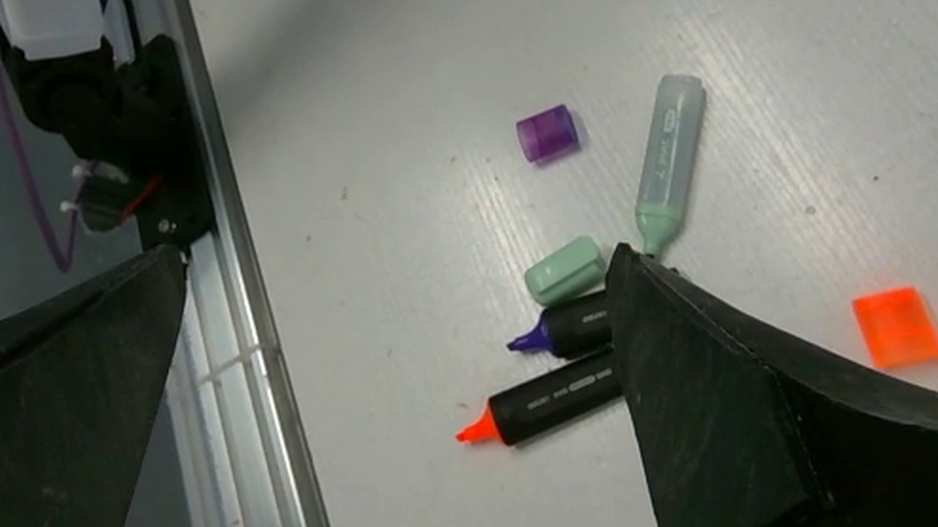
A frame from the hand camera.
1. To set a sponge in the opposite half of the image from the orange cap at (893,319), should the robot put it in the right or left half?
left
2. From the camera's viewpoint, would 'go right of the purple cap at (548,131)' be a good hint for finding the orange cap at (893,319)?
yes
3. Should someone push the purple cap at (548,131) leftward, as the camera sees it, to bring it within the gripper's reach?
yes
